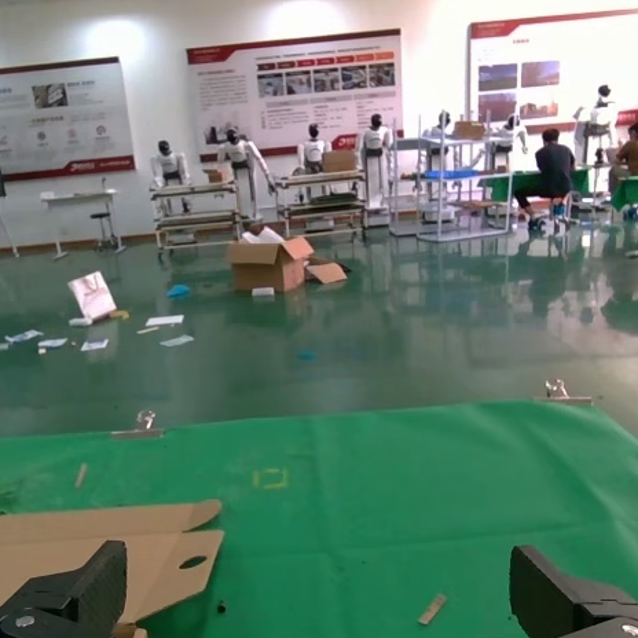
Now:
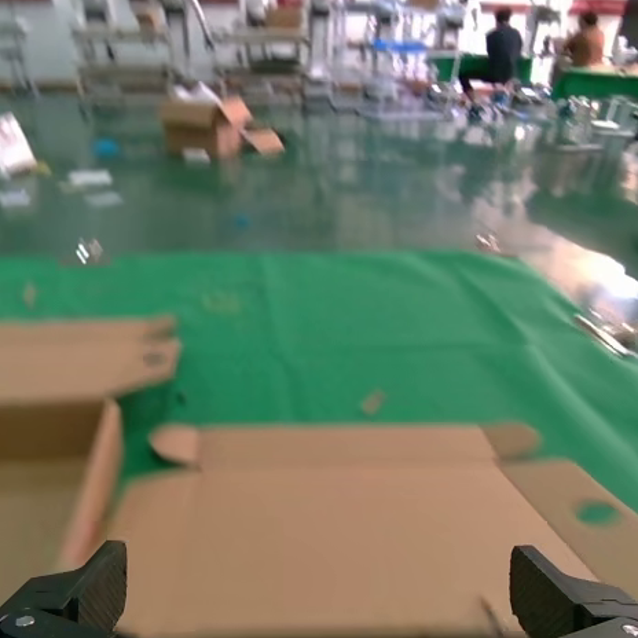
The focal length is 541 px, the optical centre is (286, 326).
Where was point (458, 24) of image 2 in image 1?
[507, 147]
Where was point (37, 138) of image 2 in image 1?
[121, 284]
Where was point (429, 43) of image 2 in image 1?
[481, 167]
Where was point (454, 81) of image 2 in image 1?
[510, 199]
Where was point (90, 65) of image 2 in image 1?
[167, 218]
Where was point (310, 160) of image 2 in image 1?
[374, 286]
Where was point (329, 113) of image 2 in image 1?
[390, 239]
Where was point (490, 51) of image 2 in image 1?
[542, 168]
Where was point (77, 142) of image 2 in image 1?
[155, 286]
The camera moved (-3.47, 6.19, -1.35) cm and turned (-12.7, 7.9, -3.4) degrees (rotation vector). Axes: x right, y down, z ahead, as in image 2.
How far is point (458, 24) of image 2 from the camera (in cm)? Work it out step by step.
Match in image 1: (507, 147)
Lens distortion: small
Without the rotation = (507, 147) rotated by (12.7, -7.9, 3.4) degrees = (455, 27)
Disparity in x = 455 - 458 = -3 px, too small to triangulate
Depth by eye ~ 538.9 cm
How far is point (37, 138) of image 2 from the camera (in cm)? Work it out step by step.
Match in image 1: (121, 284)
Lens distortion: small
Without the rotation = (121, 284) rotated by (12.7, -7.9, 3.4) degrees = (32, 140)
Disparity in x = 32 - 37 = -5 px, too small to triangulate
Depth by eye ~ 446.4 cm
